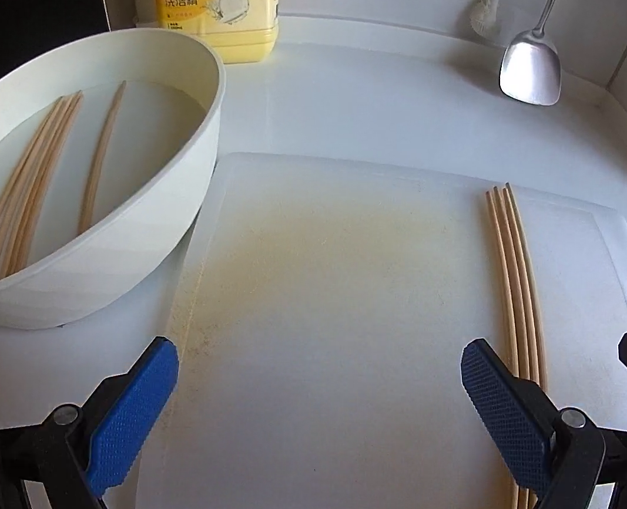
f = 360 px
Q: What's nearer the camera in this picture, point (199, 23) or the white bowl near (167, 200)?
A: the white bowl near (167, 200)
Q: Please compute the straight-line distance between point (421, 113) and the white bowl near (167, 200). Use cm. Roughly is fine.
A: 27 cm
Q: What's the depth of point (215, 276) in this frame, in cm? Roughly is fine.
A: 20 cm
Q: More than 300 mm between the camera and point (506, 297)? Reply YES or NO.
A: NO
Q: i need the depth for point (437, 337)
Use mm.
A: 190 mm
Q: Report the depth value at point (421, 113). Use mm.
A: 330 mm
